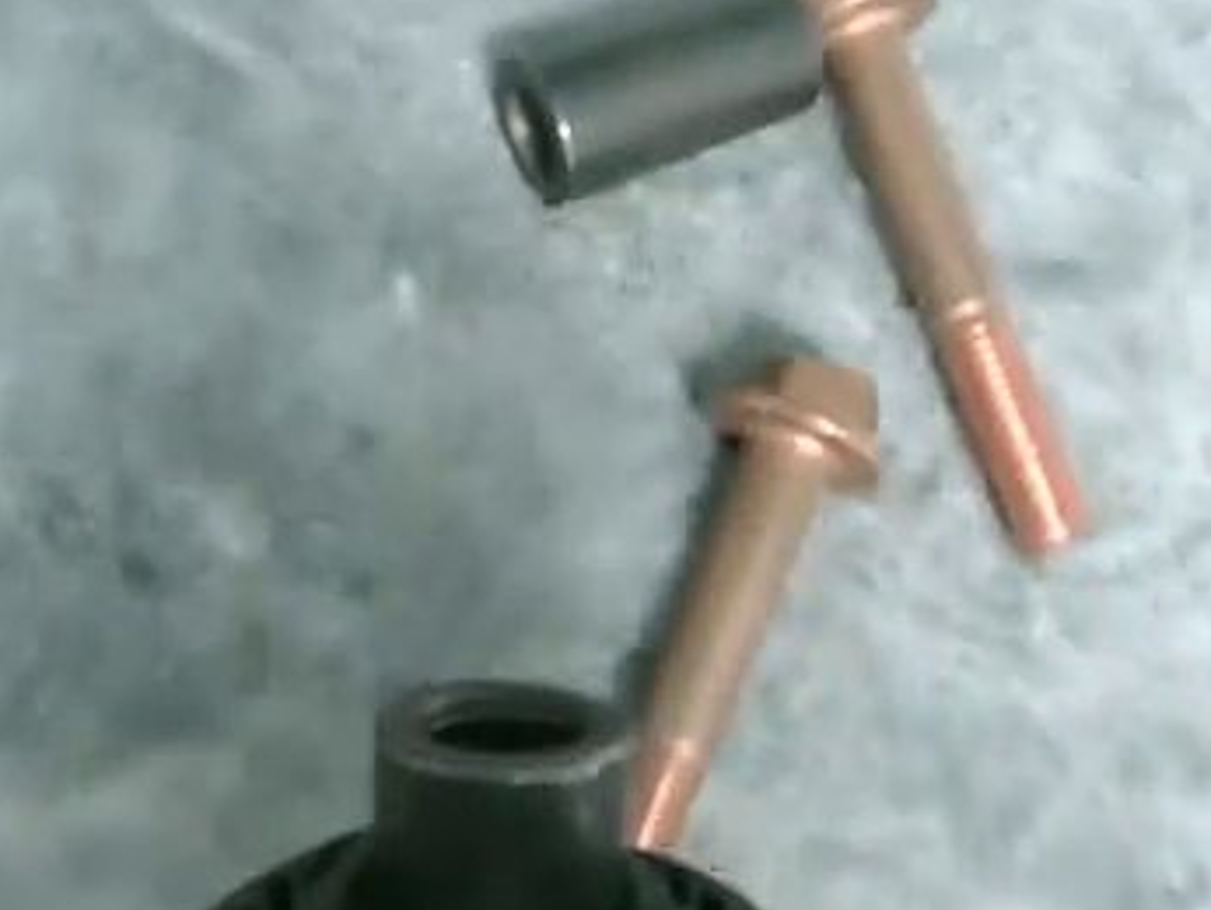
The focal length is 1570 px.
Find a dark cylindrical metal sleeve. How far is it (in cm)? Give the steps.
Position in the image: (607, 92)
Edge pixels: (501, 131), (811, 18)
Size in the image = √((811 − 501)² + (131 − 18)²) = 330 px
Actual size ≈ 3.8 cm
Depth = focal length × actual size / size in the image = 1570 × 3.8 / 330 = 18.1 cm
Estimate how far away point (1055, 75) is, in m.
0.203
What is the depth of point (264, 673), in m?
0.163
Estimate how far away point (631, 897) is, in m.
0.120
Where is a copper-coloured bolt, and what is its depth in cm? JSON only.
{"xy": [866, 5], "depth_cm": 18.5}
